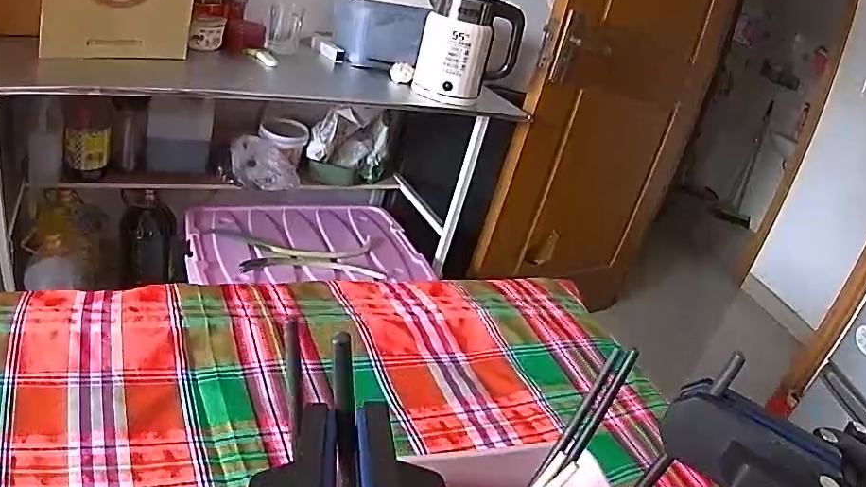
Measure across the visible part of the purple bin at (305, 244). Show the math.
Actual size ~ 53.3 cm
Edges: (187, 245), (409, 241)
Size in pixels = sqrt((409 - 187)**2 + (245 - 241)**2) = 222 px
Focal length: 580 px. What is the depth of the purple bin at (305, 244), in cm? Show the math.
Distance from the camera = focal length * actual size / size in pixels = 580 * 53.3 / 222 = 139.3 cm
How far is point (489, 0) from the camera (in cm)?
108.0
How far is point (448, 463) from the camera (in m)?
0.241
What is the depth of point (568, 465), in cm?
19.1
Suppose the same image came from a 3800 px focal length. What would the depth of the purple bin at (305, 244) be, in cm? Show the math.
Distance from the camera = focal length * actual size / size in pixels = 3800 * 53.3 / 222 = 912.3 cm
